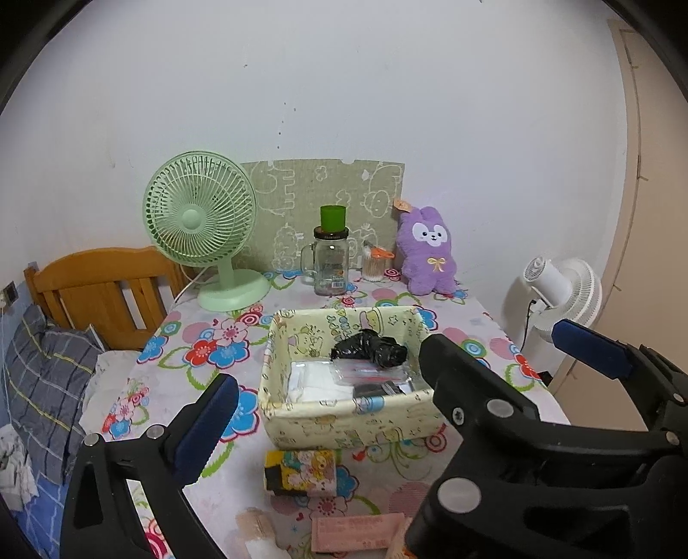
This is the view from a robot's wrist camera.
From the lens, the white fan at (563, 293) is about 592 millimeters away.
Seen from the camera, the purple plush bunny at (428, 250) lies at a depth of 567 millimeters.
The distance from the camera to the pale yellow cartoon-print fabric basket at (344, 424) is 238 millimeters.
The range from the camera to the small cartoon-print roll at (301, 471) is 227 millimeters.
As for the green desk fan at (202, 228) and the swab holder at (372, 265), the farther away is the swab holder.
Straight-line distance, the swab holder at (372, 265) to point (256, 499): 525 millimeters.
